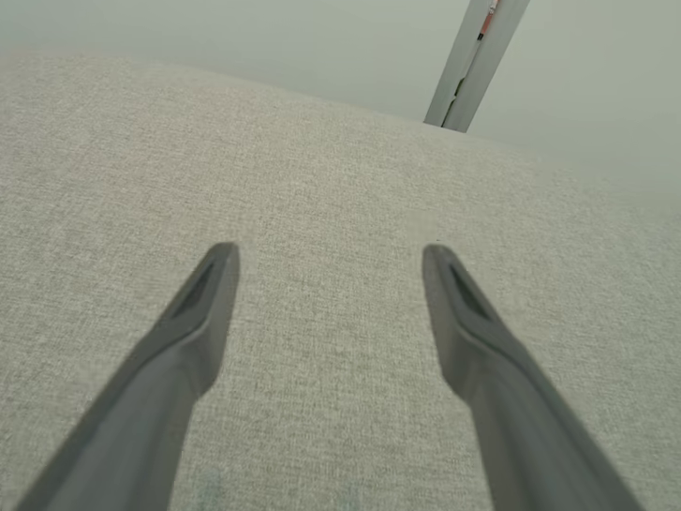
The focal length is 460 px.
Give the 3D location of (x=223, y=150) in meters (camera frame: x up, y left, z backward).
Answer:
(0.070, 0.077, -0.296)

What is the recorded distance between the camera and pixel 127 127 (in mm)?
293

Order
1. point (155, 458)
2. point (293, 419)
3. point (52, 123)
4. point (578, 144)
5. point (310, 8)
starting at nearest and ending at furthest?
point (155, 458) < point (293, 419) < point (52, 123) < point (310, 8) < point (578, 144)

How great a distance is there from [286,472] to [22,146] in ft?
0.78

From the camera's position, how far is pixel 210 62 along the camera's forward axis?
2.175 feet

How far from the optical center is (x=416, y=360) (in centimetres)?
21.3

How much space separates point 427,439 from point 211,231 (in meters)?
0.14

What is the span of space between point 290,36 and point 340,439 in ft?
2.01

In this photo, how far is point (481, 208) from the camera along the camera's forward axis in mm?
319

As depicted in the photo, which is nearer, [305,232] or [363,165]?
[305,232]

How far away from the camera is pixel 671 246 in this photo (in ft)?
1.15

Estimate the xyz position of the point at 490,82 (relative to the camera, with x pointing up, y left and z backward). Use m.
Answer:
(0.268, -0.232, -0.702)

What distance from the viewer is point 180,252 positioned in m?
0.22

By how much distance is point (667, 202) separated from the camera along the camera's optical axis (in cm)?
41.8

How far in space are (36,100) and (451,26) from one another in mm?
555

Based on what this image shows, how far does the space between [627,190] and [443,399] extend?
1.075 feet

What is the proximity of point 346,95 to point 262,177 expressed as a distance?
0.47 meters

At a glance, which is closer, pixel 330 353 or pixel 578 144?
pixel 330 353

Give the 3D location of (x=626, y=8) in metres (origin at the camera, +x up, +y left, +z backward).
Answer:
(0.350, -0.406, -0.635)

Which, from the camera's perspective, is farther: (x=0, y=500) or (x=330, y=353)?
(x=330, y=353)

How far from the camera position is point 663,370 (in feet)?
0.81

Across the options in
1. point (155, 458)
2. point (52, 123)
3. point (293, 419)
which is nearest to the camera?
point (155, 458)

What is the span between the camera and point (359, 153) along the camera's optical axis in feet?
1.11
